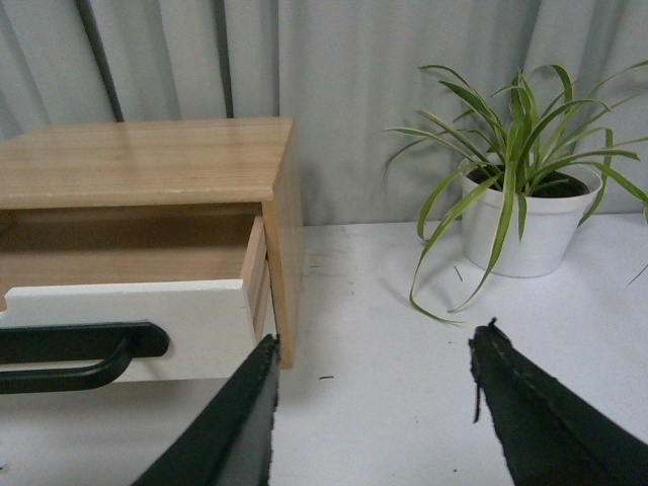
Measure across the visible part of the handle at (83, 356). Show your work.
Real span ≈ 3.9 cm
Edge pixels: (82, 325), (85, 389)
Span in pixels = √((85 − 82)² + (389 − 325)²) = 64 px
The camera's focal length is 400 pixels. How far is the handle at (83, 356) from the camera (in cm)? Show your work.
Distance = focal length × real span / span in pixels = 400 × 3.9 / 64 = 24.4 cm
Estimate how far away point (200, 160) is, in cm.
39.8
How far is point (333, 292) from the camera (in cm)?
56.0
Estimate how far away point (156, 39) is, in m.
0.541
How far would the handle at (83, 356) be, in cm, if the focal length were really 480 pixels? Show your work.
Distance = focal length × real span / span in pixels = 480 × 3.9 / 64 = 29.2 cm
